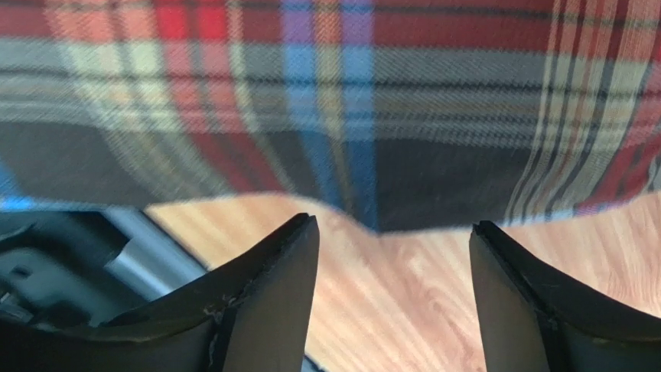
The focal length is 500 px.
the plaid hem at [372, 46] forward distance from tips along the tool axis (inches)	1.1
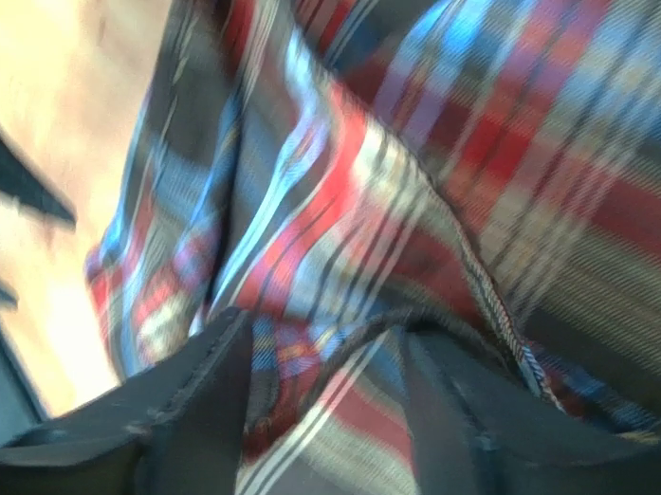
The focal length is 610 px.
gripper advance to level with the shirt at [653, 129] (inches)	1.6
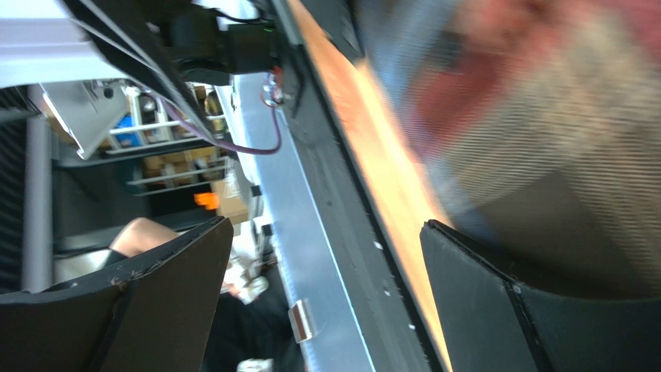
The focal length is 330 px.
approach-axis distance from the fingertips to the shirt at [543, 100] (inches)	1.2
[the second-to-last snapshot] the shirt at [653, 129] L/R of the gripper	right
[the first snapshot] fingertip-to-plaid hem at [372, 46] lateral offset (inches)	left 0.2
